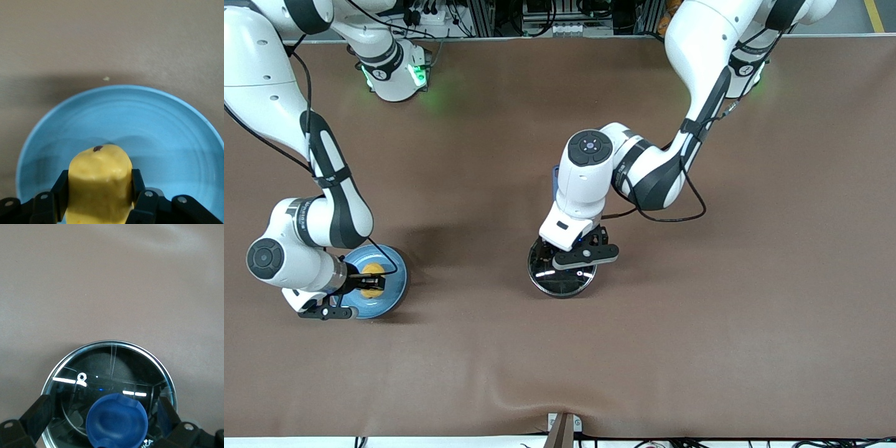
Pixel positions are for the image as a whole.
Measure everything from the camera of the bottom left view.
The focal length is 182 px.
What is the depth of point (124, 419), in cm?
16.8
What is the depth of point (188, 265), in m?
0.35
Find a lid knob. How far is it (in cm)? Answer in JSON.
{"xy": [117, 422], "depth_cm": 16.8}
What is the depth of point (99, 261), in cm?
32.7
